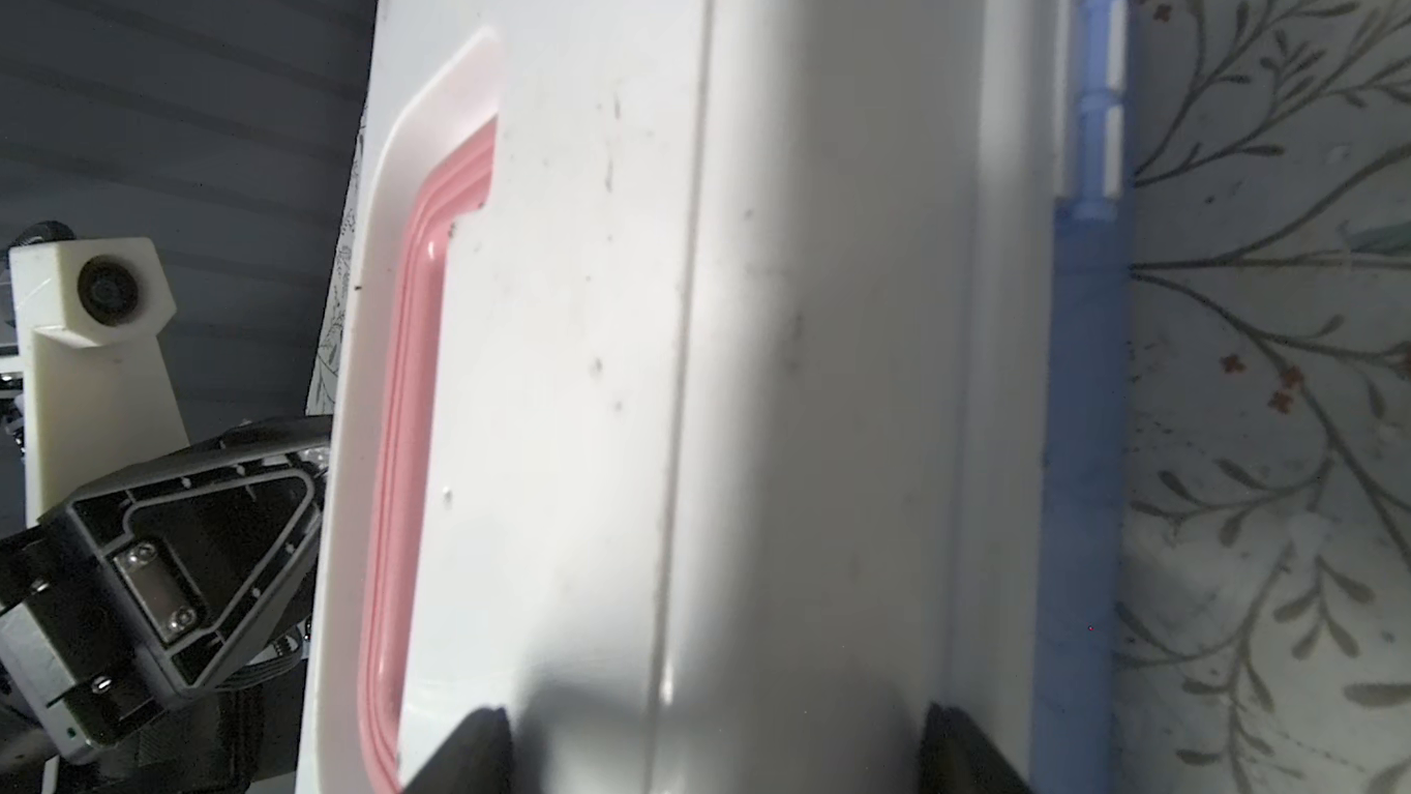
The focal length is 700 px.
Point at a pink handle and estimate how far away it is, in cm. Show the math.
Position in the image: (455, 190)
Edges: (364, 756), (454, 151)
Apparent size = √((454 − 364)² + (756 − 151)²) = 612 px
Actual size ≈ 12.5 cm
Distance = focal length × actual size ÷ apparent size = 700 × 12.5 ÷ 612 = 14.3 cm
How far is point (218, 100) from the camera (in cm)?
58.3
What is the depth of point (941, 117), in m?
0.089
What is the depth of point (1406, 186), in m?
0.129
